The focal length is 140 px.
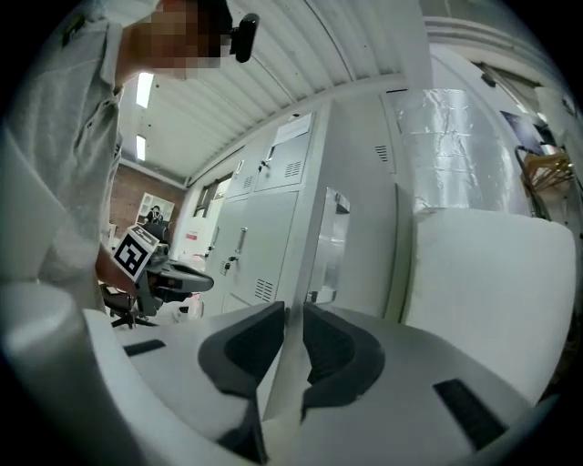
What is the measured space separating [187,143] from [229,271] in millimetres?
3345

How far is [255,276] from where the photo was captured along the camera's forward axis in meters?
0.465

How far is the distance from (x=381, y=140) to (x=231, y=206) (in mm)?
731

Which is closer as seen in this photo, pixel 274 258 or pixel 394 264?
pixel 394 264

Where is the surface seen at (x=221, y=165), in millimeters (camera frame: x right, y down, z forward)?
(-1493, -1439, 2501)

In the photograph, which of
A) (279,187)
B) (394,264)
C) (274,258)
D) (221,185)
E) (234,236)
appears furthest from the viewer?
(221,185)

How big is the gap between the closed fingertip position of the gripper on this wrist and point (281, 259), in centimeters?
31.8

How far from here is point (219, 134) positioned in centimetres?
201.5

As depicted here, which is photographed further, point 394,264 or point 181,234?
point 181,234

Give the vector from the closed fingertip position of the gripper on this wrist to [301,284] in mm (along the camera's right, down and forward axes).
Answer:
(13, -10, 8)

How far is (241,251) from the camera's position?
541 millimetres

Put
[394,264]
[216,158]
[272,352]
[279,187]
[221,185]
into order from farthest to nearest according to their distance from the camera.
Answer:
[221,185] → [216,158] → [279,187] → [394,264] → [272,352]

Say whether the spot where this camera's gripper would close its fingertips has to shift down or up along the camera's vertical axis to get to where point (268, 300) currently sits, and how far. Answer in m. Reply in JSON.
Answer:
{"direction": "down", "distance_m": 0.160}

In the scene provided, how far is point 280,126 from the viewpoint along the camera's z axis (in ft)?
2.209

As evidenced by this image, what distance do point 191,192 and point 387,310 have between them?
15.779 feet

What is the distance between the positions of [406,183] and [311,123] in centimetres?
49.4

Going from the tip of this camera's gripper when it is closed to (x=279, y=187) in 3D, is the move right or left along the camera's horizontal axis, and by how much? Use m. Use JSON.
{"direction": "left", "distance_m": 0.049}

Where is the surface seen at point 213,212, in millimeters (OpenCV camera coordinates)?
(-1797, -489, 2823)

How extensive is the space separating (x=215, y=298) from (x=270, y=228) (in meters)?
0.480

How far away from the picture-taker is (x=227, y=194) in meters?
0.797

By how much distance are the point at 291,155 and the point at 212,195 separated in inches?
134.40

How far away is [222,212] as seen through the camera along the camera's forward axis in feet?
2.514

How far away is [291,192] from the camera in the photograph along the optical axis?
472mm

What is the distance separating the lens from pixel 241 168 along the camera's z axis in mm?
777

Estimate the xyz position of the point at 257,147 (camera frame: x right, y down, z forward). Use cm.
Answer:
(-22.1, -52.6, 74.3)

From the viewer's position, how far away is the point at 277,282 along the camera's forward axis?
1.348 ft

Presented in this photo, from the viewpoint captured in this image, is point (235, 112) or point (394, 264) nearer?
point (394, 264)
